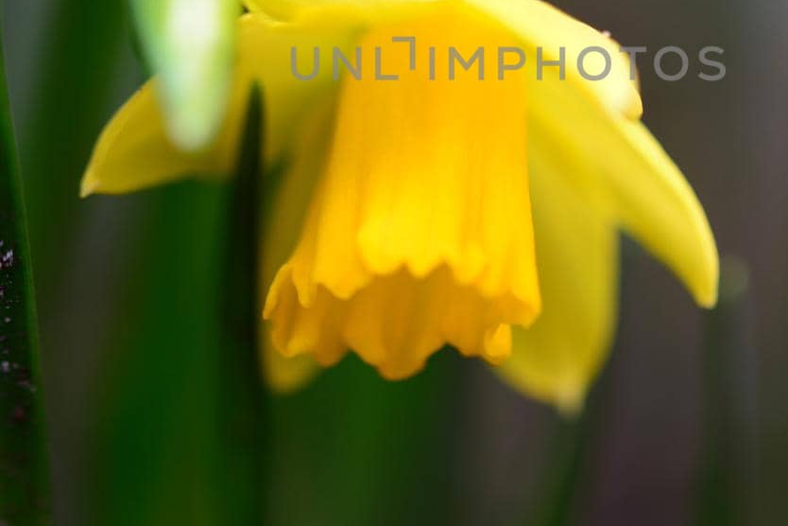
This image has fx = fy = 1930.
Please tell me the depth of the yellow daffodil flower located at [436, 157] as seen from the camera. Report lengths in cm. 14.1
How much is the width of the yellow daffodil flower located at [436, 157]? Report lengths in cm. 4.0
